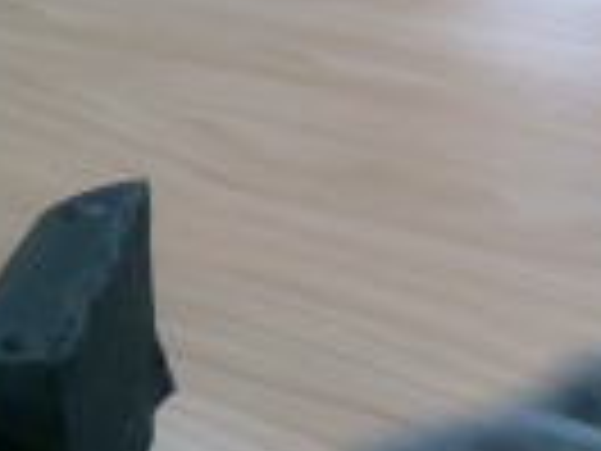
Between the surface at (x=516, y=66) and the surface at (x=198, y=439), the nearer to the camera turns out to be the surface at (x=198, y=439).
Taking depth into account, the surface at (x=198, y=439) and the surface at (x=248, y=116) are 0.17 m apart.
From where the picture was taken, the surface at (x=544, y=425) is about 0.25 m away.
The surface at (x=248, y=116) is at a depth of 0.40 m.
